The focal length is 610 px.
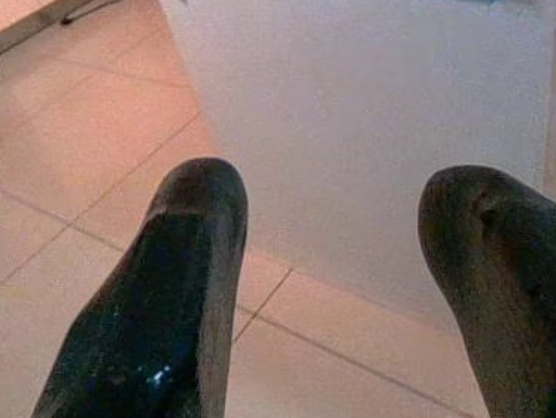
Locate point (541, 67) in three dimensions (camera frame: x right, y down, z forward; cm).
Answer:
(23.8, -12.7, 53.0)

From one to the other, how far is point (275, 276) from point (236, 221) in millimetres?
954

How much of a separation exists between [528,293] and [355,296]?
928mm

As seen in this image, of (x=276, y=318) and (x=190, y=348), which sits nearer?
(x=190, y=348)

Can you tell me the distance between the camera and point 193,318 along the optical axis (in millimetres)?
64

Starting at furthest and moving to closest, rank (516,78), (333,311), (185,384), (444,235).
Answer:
(333,311)
(516,78)
(444,235)
(185,384)

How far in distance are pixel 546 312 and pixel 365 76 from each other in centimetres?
62.7

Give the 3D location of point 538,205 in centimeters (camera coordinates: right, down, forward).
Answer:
(3.4, -0.1, 7.9)

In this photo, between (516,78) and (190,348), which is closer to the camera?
(190,348)

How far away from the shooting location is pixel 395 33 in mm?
605

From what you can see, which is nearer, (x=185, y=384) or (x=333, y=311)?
(x=185, y=384)

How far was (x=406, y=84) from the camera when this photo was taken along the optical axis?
2.098 ft

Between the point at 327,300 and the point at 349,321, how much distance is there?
0.176 ft

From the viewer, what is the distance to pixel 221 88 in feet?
2.789

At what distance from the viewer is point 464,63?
0.578 meters

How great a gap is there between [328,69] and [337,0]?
0.309 ft

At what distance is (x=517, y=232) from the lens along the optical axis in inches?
2.93

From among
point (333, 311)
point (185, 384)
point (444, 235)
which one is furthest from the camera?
point (333, 311)

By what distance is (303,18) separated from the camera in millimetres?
668

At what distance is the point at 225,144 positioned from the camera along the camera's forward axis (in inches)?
36.78

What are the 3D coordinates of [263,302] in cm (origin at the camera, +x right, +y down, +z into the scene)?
(-2.5, 15.0, 101.1)

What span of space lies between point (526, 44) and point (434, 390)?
51.4cm

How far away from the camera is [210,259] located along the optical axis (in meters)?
0.071
